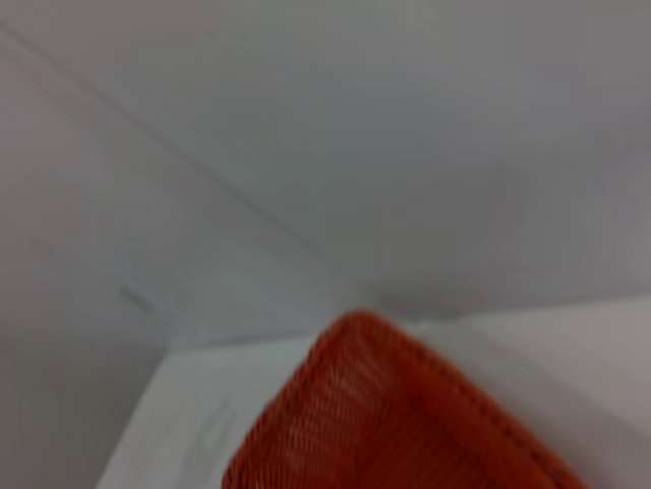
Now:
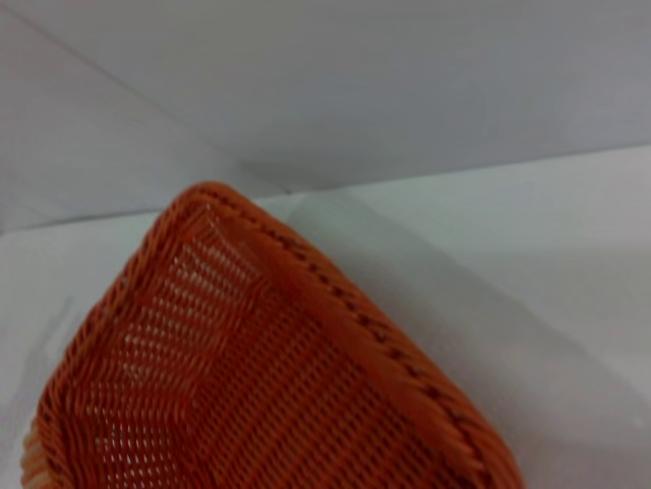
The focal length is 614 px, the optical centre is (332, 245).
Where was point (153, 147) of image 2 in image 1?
[312, 283]
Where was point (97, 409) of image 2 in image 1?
[264, 486]
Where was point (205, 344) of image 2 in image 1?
[348, 441]
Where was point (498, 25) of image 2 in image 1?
[577, 207]
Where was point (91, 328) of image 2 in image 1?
[266, 419]
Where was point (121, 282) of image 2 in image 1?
[291, 385]
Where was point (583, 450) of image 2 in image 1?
out of view
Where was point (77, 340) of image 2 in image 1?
[255, 429]
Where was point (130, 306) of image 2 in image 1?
[296, 403]
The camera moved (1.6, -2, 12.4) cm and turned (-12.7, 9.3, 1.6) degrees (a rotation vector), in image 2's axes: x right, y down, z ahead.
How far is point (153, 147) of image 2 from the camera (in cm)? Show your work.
Match in image 1: (312, 283)
Lens distortion: small
Corrected for the turn = (312, 283) rotated by (12.7, -9.3, -1.6) degrees = (209, 147)
Parallax in x = 209 − 153 = 56 px
Pixels from centre = 209 − 332 = -123 px
Depth = (focal length × move right − pixels from centre × move ahead) ÷ parallax = (614 × 1.6 − (-123) × 12.4) ÷ 56 = (982.4 − (-1525.2)) ÷ 56 = 2507.6 ÷ 56 = 44.8 cm
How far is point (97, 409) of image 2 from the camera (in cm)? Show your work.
Match in image 1: (264, 486)
Lens distortion: small
Corrected for the turn = (264, 486) rotated by (12.7, -9.3, -1.6) degrees = (172, 347)
Parallax in x = 172 − 97 = 75 px
Pixels from centre = 172 − 332 = -160 px
Depth = (focal length × move right − pixels from centre × move ahead) ÷ parallax = (614 × 1.6 − (-160) × 12.4) ÷ 75 = (982.4 − (-1984)) ÷ 75 = 2966.4 ÷ 75 = 39.6 cm
